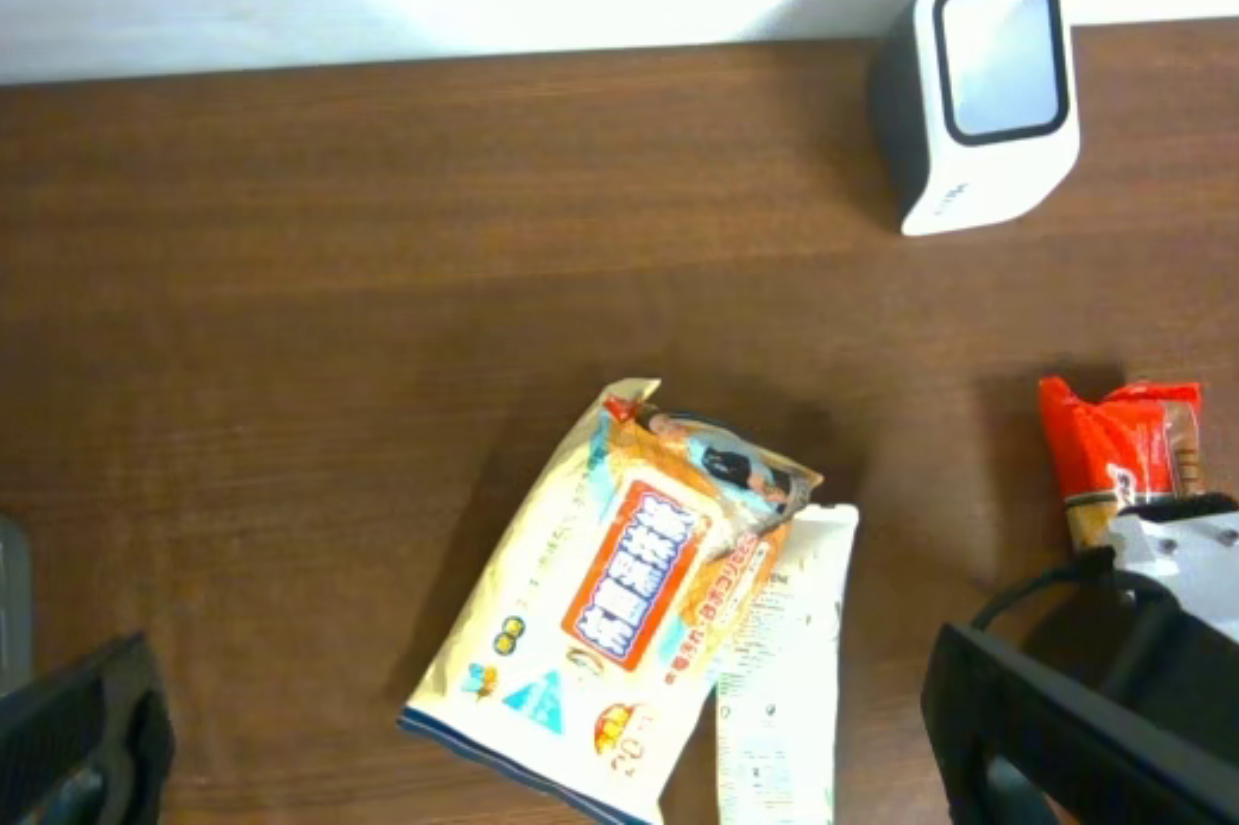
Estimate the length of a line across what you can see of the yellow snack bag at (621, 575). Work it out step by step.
Real size ≈ 19.3 cm
Endpoints: (525, 781), (696, 417)
Size in the image = √((696 - 525)² + (781 - 417)²) = 402 px
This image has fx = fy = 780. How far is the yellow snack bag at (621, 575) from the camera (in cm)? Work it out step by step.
Depth = focal length · real size / size in the image = 780 · 19.3 / 402 = 37.4 cm
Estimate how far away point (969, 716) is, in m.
0.085
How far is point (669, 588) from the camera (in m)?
0.367
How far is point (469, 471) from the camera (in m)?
0.422
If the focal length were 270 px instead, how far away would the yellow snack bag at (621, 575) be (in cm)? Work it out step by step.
Depth = focal length · real size / size in the image = 270 · 19.3 / 402 = 13.0 cm
